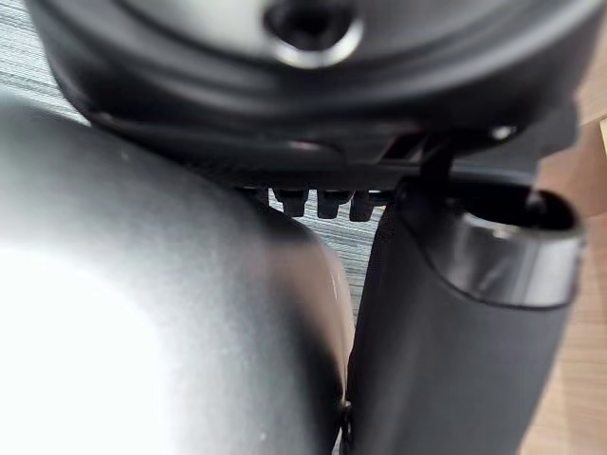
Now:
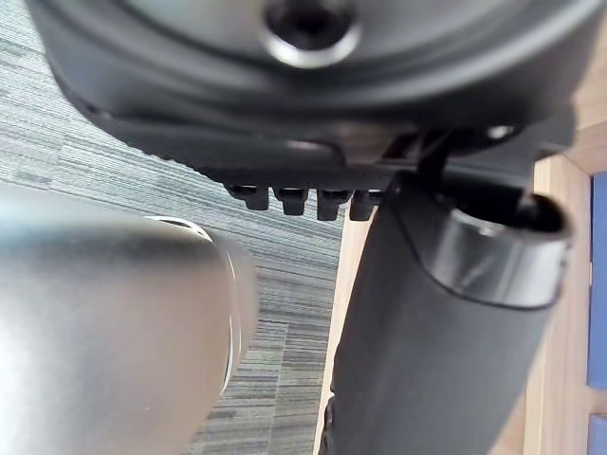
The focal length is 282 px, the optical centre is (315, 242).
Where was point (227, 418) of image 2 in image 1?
hidden
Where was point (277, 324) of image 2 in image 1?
hidden
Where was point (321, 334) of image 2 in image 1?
hidden
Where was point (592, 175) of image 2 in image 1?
out of view
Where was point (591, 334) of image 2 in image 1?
out of view
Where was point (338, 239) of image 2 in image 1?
hidden
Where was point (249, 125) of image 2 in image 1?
on the gripper
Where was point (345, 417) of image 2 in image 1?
on the gripper
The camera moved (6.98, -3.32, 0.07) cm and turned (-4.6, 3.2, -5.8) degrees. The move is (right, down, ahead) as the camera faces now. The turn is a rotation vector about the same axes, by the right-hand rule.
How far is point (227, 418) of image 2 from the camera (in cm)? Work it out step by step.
Same point in image 1: hidden, so can't triangulate
Estimated depth ≈ 60.0 cm
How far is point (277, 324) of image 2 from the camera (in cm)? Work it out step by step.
Same point in image 1: hidden, so can't triangulate
Estimated depth ≈ 66.5 cm
